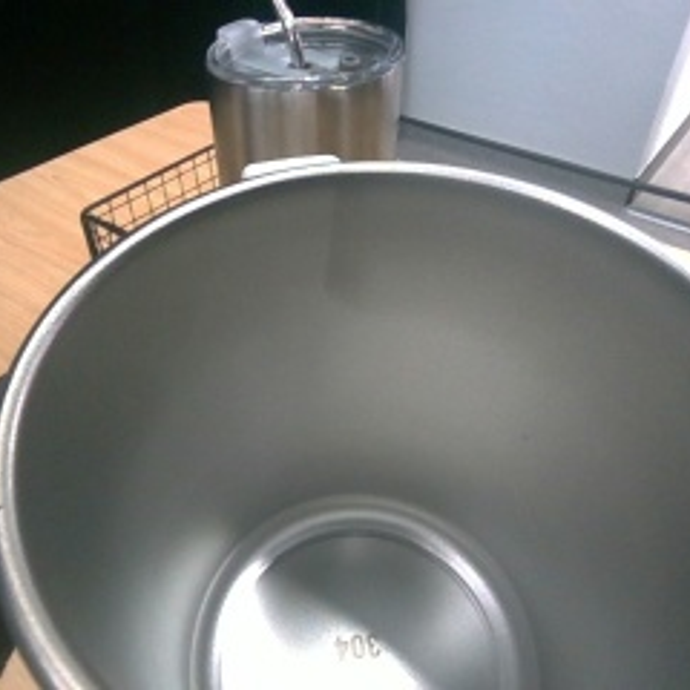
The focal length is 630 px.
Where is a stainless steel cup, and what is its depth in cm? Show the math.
Position in the image: (320, 107)
Edges: (211, 103), (400, 88)
Size in pixels = sqrt((400 - 211)^2 + (103 - 88)^2) = 190 px
Physical size: about 8.2 cm
Distance = focal length * physical size / size in pixels = 630 * 8.2 / 190 = 27.2 cm
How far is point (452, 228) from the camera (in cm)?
9.4
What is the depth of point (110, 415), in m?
0.083
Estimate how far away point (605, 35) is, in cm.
157.9
